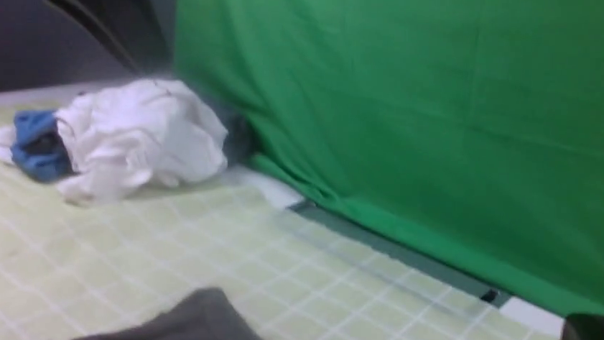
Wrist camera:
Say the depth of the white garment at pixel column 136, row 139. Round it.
0.80 m.
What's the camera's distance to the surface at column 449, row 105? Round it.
0.74 m.
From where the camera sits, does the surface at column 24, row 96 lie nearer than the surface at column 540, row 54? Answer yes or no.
No.
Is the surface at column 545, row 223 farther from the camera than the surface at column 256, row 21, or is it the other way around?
The surface at column 256, row 21.
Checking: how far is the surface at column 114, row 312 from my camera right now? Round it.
0.60 m.
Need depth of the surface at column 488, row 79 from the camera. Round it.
0.71 m.
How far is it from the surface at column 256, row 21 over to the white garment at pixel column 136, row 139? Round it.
0.25 m.
